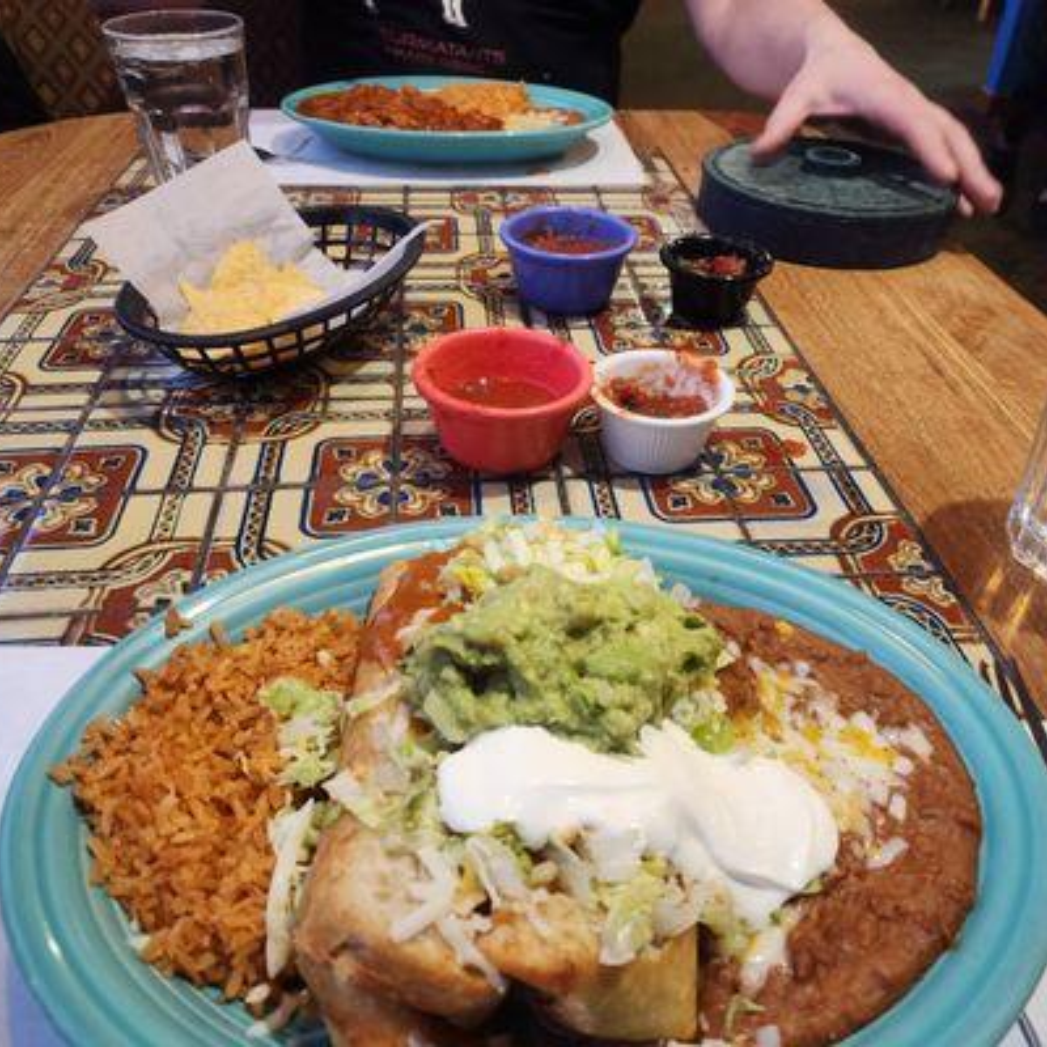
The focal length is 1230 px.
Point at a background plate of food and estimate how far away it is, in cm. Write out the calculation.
Pixel: (448, 119)
Edge pixels: (283, 111), (608, 121)
Size in the image = √((608 − 283)² + (121 − 111)²) = 325 px
Physical size ≈ 26.6 cm
Distance = focal length × physical size ÷ size in the image = 1230 × 26.6 ÷ 325 = 100.7 cm
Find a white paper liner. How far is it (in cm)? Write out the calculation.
Pixel: (213, 229)
Edge pixels: (85, 229), (420, 234)
Size in the image = √((420 − 85)² + (234 − 229)²) = 335 px
Physical size ≈ 20.7 cm
Distance = focal length × physical size ÷ size in the image = 1230 × 20.7 ÷ 335 = 76.0 cm
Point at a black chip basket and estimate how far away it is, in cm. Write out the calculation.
Pixel: (304, 328)
Edge pixels: (168, 357), (422, 239)
Size in the image = √((422 − 168)² + (357 − 239)²) = 280 px
Physical size ≈ 16.3 cm
Distance = focal length × physical size ÷ size in the image = 1230 × 16.3 ÷ 280 = 71.6 cm
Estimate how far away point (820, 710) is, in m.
0.508
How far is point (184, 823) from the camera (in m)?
0.478
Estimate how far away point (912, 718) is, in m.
0.501
